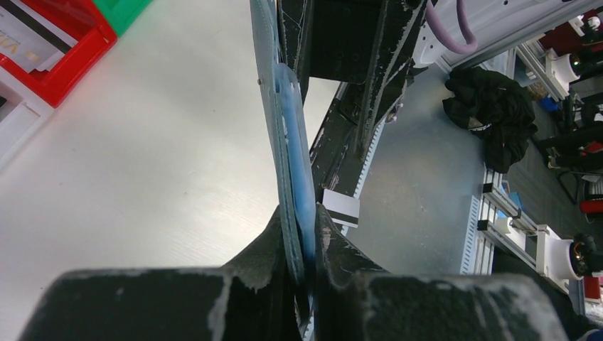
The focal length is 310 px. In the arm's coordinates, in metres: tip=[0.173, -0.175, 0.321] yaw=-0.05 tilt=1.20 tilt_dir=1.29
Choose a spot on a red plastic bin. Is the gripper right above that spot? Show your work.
Red plastic bin: pixel (74, 14)
Going straight down, the gripper lands at: (188, 236)
Offset right in the picture ≈ -0.160 m
Offset up in the picture ≈ 0.257 m
Picture right, in the arm's axes = (cos(yaw), sin(yaw)) = (cos(-0.05), sin(-0.05)) = (0.999, -0.050)
Picture up, in the arm's axes = (-sin(yaw), cos(yaw)) = (0.050, 0.999)
Move = offset right · picture right + offset up · picture up = -0.160 · (0.999, -0.050) + 0.257 · (0.050, 0.999) = (-0.147, 0.265) m
Goal = tip + move = (0.173, -0.175) + (-0.147, 0.265) = (0.026, 0.090) m
Length of the move = √((-0.147)² + 0.265²) = 0.303 m
Lined up (within 0.02 m)? 0.303 ≥ 0.02, so no
